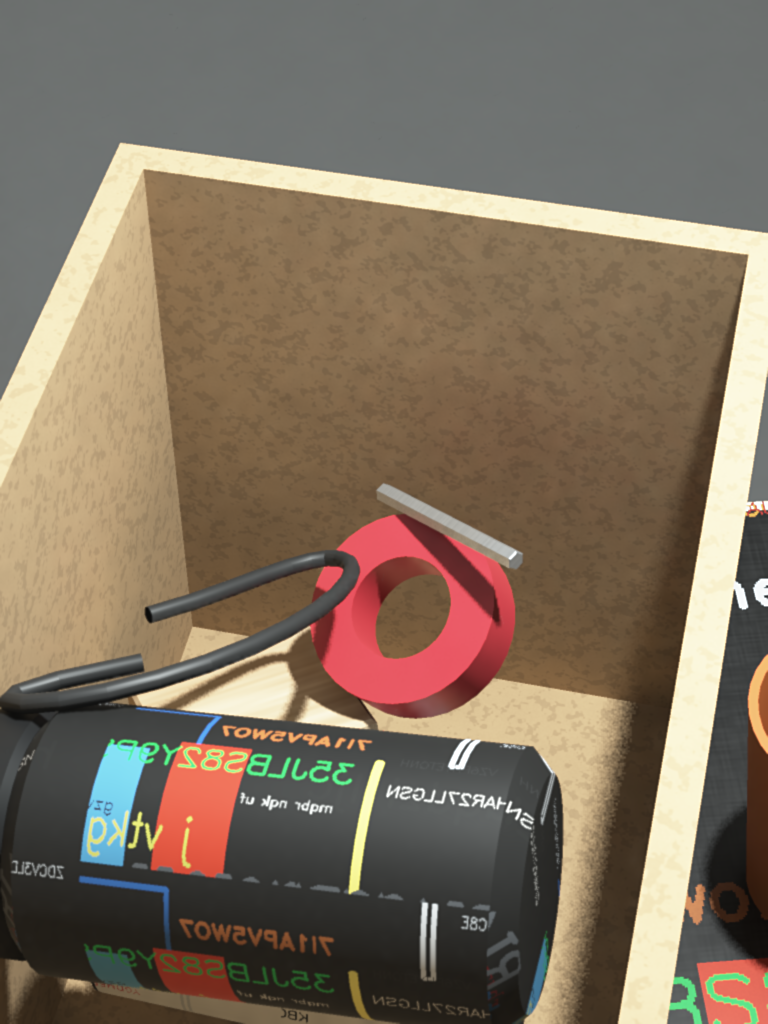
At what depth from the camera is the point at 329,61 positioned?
8.110 feet

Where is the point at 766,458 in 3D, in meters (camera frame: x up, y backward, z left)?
(0.049, -2.078, -0.349)

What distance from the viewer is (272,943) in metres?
0.535

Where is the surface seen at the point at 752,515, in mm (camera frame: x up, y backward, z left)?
(-1, -877, -142)

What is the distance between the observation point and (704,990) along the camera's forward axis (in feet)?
2.429

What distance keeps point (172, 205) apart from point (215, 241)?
0.057 ft

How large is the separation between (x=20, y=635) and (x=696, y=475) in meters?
0.224

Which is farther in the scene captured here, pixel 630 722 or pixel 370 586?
pixel 630 722

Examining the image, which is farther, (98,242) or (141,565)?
(141,565)

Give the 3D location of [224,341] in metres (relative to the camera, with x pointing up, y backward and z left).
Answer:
(0.054, -0.723, 0.051)

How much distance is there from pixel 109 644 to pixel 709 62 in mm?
1873

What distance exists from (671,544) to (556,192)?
5.301 feet

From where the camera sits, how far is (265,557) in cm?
79.9

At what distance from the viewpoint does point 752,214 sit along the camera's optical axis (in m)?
2.302

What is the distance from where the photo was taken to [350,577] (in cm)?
64.2

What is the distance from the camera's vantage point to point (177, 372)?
73.8 cm

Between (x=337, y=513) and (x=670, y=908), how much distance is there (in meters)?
0.292

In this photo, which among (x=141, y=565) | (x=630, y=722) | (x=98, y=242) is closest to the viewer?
(x=98, y=242)

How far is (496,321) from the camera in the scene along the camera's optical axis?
69.1 centimetres

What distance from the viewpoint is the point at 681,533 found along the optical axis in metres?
0.743

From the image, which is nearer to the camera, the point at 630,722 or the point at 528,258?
the point at 528,258

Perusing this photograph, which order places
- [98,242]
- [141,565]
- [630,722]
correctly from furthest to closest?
[630,722], [141,565], [98,242]

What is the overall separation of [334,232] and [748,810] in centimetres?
23.0
